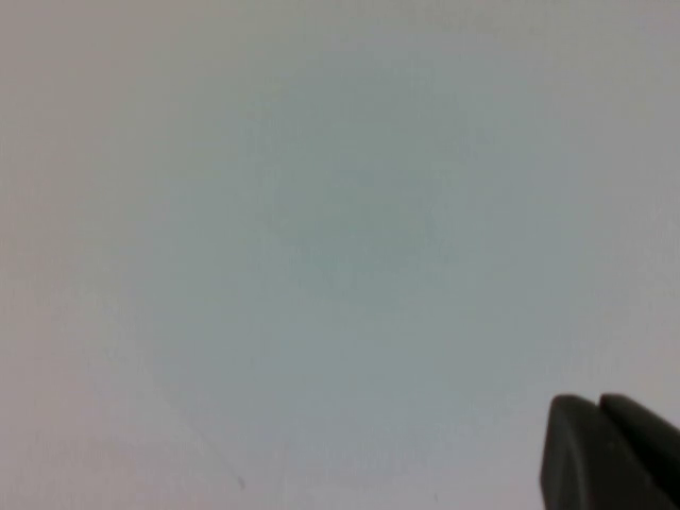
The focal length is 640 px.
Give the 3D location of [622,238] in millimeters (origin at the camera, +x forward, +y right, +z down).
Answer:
(472, 212, -18)

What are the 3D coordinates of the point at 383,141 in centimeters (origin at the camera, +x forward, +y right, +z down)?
(46.6, 3.7, -8.8)

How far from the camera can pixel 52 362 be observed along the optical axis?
0.52 m

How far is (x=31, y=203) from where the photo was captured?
19.40 inches

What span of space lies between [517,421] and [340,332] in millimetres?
156

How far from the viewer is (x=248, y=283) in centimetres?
49.6

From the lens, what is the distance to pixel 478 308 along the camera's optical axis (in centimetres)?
48.9

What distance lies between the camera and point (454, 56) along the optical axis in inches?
17.88

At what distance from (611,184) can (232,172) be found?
0.28 meters

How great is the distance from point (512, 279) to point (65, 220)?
342 mm

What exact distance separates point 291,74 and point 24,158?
0.21 m

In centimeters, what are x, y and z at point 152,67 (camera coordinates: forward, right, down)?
(46.8, -12.9, -14.2)

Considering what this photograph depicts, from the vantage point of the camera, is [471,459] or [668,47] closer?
[668,47]

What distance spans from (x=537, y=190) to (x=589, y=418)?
0.39 m

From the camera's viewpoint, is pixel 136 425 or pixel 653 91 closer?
pixel 653 91

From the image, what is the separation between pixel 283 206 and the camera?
18.94 inches

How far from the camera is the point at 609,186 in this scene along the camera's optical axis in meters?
0.47

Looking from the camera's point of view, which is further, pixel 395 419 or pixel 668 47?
pixel 395 419

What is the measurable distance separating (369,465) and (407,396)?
0.07 metres

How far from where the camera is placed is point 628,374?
0.49m

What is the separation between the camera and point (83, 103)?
1.561ft
